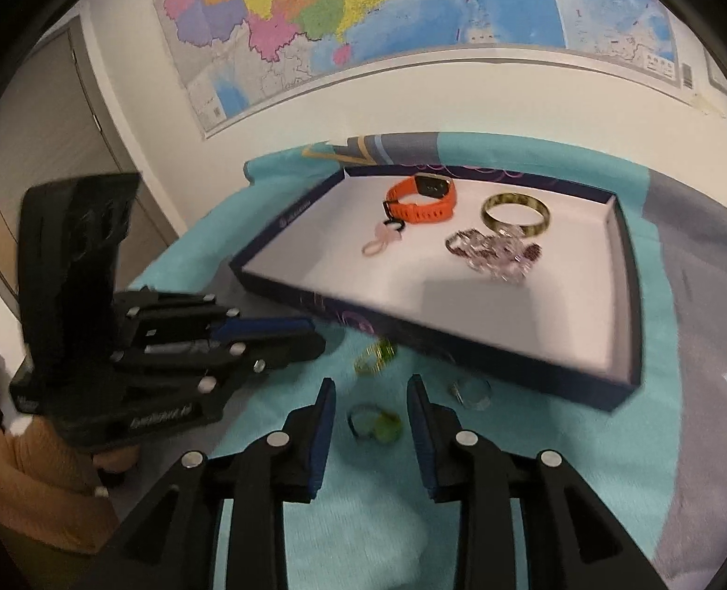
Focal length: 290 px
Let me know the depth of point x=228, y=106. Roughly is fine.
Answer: ~470 millimetres
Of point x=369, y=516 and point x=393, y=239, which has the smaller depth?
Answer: point x=369, y=516
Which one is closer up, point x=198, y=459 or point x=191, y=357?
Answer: point x=198, y=459
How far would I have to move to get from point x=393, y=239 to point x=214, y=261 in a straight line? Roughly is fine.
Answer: ~226 millimetres
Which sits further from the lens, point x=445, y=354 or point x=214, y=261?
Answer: point x=214, y=261
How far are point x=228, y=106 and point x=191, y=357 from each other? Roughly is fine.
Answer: ~609 millimetres
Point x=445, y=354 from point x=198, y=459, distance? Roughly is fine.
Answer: ~121 millimetres
